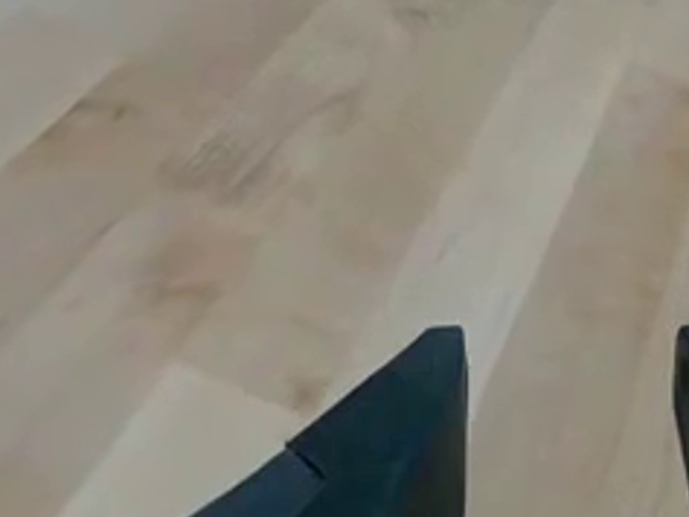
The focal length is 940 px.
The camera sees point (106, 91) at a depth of 39.4 centimeters.
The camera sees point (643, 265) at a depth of 36.5 centimeters.
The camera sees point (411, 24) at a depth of 44.9 centimeters.
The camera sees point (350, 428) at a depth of 8.1 centimeters.
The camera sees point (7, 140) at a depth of 37.2 centimeters.
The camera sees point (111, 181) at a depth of 36.4 centimeters.
